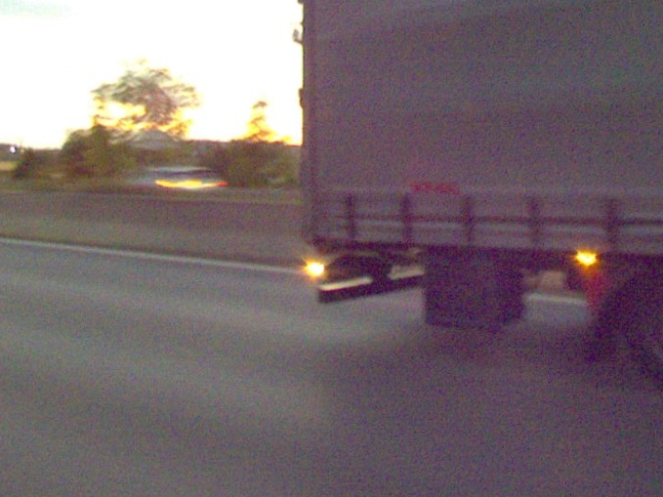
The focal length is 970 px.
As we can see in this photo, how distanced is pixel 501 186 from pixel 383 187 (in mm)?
1036

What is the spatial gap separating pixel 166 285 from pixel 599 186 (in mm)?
6594

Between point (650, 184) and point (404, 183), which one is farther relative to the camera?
point (404, 183)

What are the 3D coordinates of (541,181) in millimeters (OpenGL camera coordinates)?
(1378, 428, -6324)

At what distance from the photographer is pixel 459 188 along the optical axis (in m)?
6.75

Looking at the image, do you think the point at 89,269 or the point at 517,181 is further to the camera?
the point at 89,269

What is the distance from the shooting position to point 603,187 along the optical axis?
599 centimetres

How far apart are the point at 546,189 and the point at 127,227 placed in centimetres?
1093

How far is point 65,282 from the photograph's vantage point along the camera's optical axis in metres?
11.9

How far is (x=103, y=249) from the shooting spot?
631 inches

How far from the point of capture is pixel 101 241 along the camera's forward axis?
53.8ft

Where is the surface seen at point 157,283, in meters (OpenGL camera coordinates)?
(-2.03, -0.38, -11.64)

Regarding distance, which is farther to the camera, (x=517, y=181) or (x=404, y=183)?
(x=404, y=183)

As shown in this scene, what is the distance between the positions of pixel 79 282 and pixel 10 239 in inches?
281

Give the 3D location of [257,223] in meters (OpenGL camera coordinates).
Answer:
(-0.62, 0.22, -8.30)

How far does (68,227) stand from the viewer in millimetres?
17280

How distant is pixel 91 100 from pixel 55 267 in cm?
4684

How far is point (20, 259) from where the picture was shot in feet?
48.2

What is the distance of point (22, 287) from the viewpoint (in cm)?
1149

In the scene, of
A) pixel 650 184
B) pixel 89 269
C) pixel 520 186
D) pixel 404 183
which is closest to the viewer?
pixel 650 184

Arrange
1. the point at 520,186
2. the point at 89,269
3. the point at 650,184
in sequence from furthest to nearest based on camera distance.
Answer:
the point at 89,269 → the point at 520,186 → the point at 650,184

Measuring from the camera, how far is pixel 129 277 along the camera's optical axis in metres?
12.2

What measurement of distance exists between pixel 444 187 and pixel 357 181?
85 centimetres
